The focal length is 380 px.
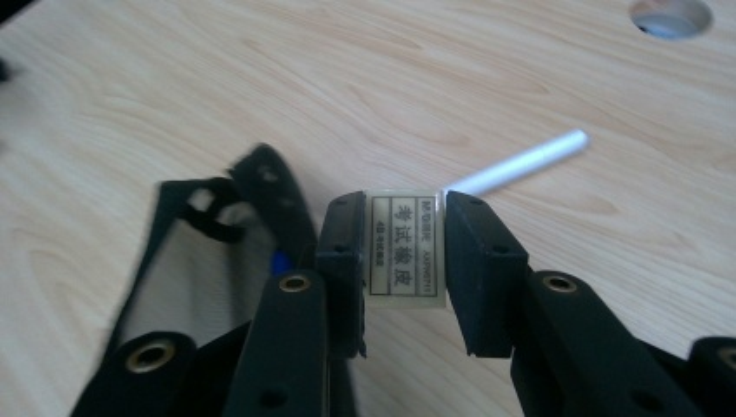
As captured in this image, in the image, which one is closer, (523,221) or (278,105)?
(523,221)

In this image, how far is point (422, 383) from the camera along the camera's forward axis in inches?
7.21

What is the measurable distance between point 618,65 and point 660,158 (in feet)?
0.249

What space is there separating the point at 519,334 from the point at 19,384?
0.913 ft

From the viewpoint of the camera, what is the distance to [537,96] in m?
0.249

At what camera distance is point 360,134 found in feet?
0.845

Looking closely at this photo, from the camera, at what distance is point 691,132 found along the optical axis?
221 millimetres

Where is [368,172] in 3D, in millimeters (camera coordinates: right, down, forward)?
(1, -23, 242)

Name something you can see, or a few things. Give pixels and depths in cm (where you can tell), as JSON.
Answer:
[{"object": "black pencil case", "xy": [226, 261], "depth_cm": 22.8}, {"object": "white stick", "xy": [521, 162], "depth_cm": 21.8}, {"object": "small pale eraser", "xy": [403, 251]}]

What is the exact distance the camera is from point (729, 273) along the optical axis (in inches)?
7.26

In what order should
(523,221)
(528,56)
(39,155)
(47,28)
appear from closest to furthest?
(523,221)
(528,56)
(39,155)
(47,28)

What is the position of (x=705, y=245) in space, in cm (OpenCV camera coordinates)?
(17.3, 1.9, 19.2)

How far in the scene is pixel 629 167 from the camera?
21.7 cm

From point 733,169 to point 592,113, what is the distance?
0.077 m

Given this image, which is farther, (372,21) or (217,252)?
(372,21)

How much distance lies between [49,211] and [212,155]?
0.125 meters

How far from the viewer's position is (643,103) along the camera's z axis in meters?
0.235

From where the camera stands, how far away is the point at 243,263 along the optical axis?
0.745ft
